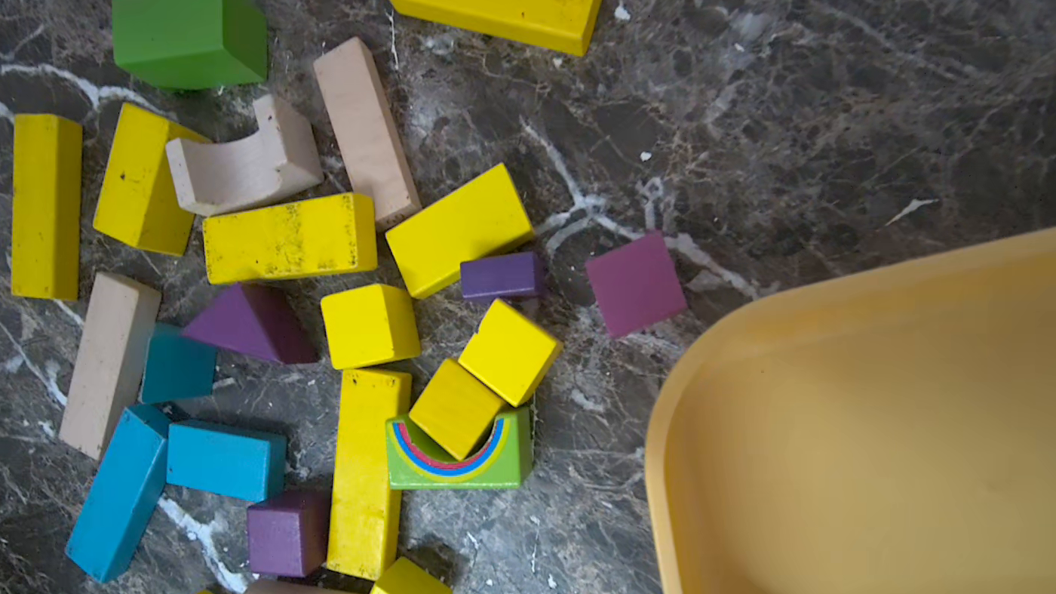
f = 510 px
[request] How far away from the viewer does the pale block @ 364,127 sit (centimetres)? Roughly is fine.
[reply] 23cm
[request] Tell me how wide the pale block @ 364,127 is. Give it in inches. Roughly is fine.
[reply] 1in
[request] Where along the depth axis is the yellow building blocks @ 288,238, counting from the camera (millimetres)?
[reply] 229mm
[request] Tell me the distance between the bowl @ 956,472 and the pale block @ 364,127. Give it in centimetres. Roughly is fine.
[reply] 27cm
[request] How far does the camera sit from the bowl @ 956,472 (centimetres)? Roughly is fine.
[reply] 19cm
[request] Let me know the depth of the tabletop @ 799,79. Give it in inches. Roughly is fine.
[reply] 8in
